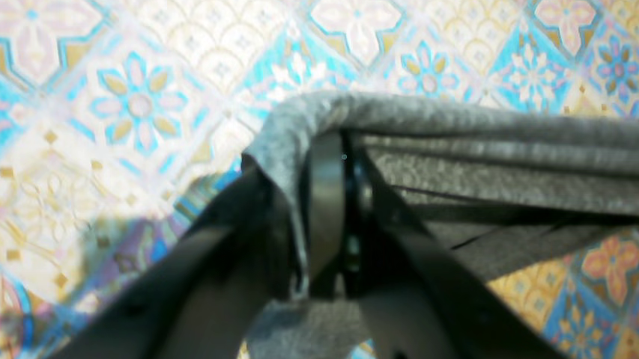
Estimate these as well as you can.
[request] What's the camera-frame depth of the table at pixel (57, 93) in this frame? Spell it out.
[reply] Two hundred seventy-six millimetres.
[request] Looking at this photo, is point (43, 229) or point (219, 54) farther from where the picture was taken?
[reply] Point (219, 54).
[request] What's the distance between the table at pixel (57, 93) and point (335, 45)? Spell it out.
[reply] Two hundred nine millimetres.
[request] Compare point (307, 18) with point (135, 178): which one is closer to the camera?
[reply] Point (135, 178).
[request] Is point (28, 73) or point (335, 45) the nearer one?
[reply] Point (28, 73).
